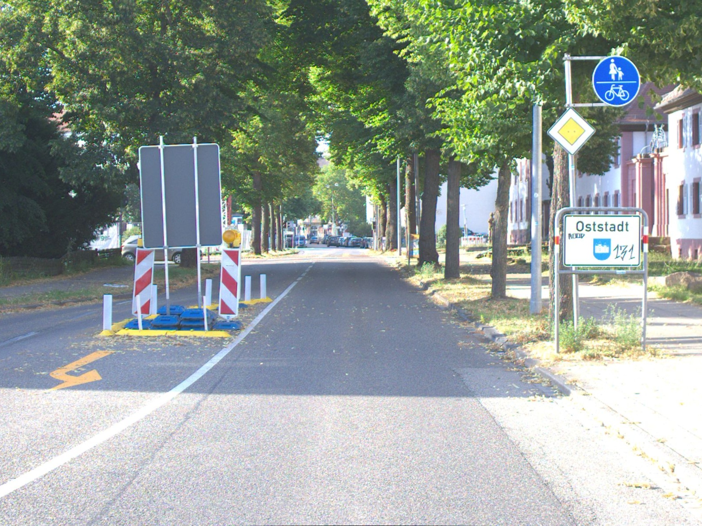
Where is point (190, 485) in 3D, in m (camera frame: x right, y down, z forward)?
(-0.99, 1.37, 9.30)

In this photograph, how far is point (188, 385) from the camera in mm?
15265

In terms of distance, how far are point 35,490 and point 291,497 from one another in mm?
1529

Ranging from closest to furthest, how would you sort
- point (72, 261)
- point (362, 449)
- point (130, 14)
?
point (362, 449) < point (130, 14) < point (72, 261)

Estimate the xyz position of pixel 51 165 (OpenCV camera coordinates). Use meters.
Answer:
(-10.69, -3.48, 53.57)

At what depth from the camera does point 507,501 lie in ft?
29.2

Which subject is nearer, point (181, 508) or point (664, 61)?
point (181, 508)

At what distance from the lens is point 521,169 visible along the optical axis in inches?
1173

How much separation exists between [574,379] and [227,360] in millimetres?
4643

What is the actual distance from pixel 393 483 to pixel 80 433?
3138 mm

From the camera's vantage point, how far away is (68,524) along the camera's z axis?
8021 mm

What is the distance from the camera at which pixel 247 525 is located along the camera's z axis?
8.12 meters

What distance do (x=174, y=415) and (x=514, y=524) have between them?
5034 mm

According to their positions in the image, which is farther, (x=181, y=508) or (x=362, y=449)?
(x=362, y=449)

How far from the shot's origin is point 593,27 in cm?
1859

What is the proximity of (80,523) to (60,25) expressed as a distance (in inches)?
1259

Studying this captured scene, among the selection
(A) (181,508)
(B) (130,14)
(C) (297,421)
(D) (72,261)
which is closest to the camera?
(A) (181,508)

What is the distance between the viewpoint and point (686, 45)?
59.2 ft

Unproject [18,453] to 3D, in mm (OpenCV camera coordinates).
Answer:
(-2325, 1324, 10520)

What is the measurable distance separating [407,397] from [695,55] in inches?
256

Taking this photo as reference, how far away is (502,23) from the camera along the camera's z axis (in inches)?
741

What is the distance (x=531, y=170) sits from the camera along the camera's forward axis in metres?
28.9

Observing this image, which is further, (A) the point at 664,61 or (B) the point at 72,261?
(B) the point at 72,261
